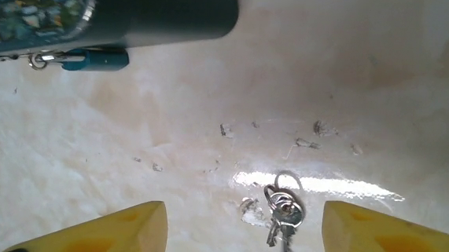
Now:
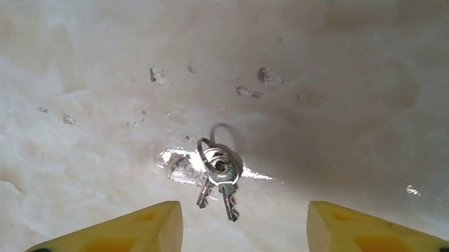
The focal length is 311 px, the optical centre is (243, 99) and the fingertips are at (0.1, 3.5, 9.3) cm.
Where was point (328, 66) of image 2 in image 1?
[378, 118]
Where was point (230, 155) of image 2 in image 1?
[294, 198]
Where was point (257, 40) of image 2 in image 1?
[310, 97]
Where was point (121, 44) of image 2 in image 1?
[196, 105]
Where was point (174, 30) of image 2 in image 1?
[239, 92]
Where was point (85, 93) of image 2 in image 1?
[169, 145]
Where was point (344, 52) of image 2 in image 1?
[392, 105]
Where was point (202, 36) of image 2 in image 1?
[262, 96]
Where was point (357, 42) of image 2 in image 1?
[404, 95]
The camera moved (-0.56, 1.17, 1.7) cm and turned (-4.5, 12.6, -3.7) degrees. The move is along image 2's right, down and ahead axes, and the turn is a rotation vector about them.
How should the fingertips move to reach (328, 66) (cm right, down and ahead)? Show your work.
Same point in image 1: (378, 118)
Lens distortion: small
Without the rotation = (378, 118) rotated by (4.5, -12.6, 3.7) degrees = (302, 99)
Parallax in y = 99 - 66 = 33 px
Pixels from centre = 99 - 99 = 0 px
Depth = (focal length * move down - pixels from centre * move ahead) / parallax = (311 * 1.17 - 0 * 1.7) / 33 = (363.87 - 0) / 33 = 363.87 / 33 = 11.0 cm
Right of the camera = (x - centre x) * depth / focal length = (328 - 243) * 11.0 / 311 = 3.0 cm
Down from the camera = (y - centre y) * depth / focal length = (66 - 99) * 11.0 / 311 = -1.2 cm
Offset = (right, down, depth) - fingertips = (3.0, -1.2, 11.0) - (0.1, 3.5, 9.3) = (2.9, -4.7, 1.7) cm
Between the fingers? no
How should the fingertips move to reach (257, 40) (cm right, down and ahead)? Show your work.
Same point in image 1: (310, 97)
Lens distortion: small
Without the rotation = (310, 97) rotated by (4.5, -12.6, 3.7) degrees = (241, 75)
Parallax in y = 75 - 40 = 35 px
Pixels from centre = 75 - 99 = -24 px
Depth = (focal length * move down - pixels from centre * move ahead) / parallax = (311 * 1.17 - (-24) * 1.7) / 35 = (363.87 - (-40.8)) / 35 = 404.67 / 35 = 11.6 cm
Right of the camera = (x - centre x) * depth / focal length = (257 - 243) * 11.6 / 311 = 0.5 cm
Down from the camera = (y - centre y) * depth / focal length = (40 - 99) * 11.6 / 311 = -2.2 cm
Offset = (right, down, depth) - fingertips = (0.5, -2.2, 11.6) - (0.1, 3.5, 9.3) = (0.4, -5.7, 2.3) cm
Between the fingers? no
